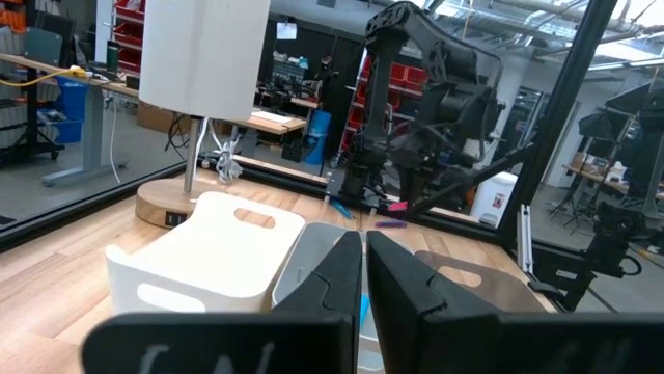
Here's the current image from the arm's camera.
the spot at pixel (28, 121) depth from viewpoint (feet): 7.0
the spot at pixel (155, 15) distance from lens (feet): 1.3
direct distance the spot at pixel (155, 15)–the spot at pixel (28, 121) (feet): 8.1
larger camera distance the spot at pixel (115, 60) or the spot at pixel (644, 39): spot at pixel (644, 39)
